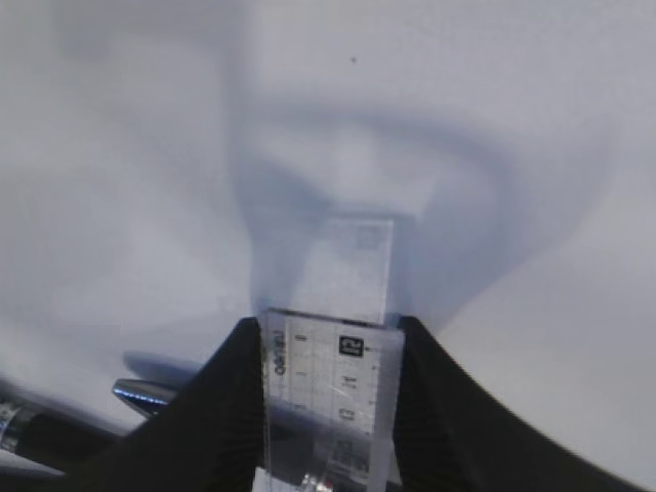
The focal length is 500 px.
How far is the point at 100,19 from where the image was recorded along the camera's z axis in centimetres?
9.9

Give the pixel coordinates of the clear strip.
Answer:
(337, 354)

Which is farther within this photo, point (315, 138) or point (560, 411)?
point (560, 411)

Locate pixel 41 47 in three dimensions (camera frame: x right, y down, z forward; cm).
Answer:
(-5.9, -3.6, 10.3)

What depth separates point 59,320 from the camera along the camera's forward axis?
132 mm

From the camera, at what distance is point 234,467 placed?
0.239 feet

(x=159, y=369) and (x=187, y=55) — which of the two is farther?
(x=159, y=369)

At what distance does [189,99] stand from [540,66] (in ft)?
0.226

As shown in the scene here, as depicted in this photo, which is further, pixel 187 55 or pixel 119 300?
pixel 119 300

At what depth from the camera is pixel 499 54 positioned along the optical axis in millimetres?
94

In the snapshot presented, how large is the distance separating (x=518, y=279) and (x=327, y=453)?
2.51 inches

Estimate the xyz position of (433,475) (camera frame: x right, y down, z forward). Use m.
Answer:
(0.016, 0.038, 0.078)

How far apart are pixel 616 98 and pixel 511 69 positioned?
0.020 m

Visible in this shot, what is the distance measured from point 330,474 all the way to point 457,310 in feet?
0.174

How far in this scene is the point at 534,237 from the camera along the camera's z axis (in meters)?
0.108

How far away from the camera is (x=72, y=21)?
100 mm

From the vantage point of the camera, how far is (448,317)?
4.66 inches

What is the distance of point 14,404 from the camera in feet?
0.472
